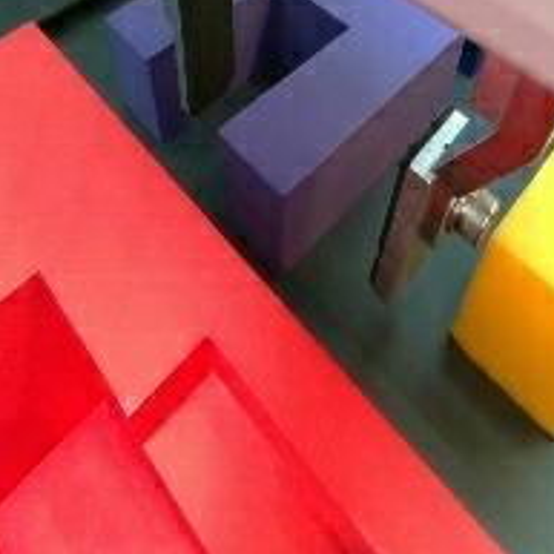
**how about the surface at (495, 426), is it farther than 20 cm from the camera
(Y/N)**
N

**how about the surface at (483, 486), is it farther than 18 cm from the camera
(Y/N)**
N

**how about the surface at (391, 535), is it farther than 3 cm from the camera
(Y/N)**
Y

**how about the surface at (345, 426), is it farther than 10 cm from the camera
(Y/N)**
N

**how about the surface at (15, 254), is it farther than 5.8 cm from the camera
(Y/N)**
Y

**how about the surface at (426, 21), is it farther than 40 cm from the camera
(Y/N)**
N

